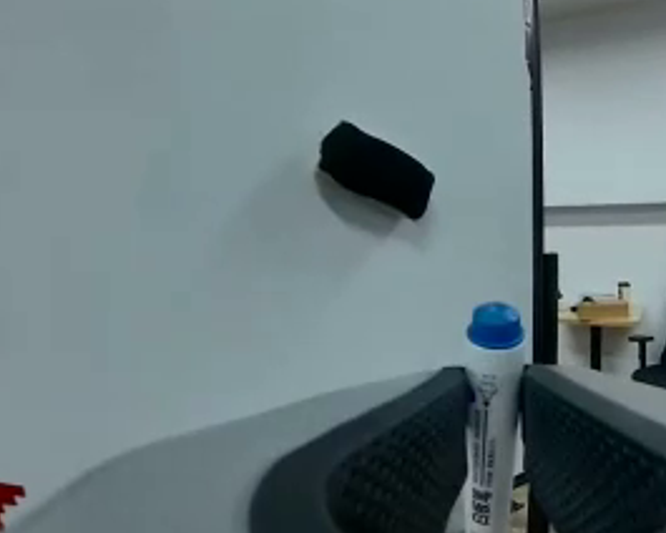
Query: Give me the depth of the surface at (453, 69). (in inches)
Result: roughly 16.2 inches
Query: For the surface at (586, 250) and the marker, which is farther from the camera?
Result: the surface at (586, 250)
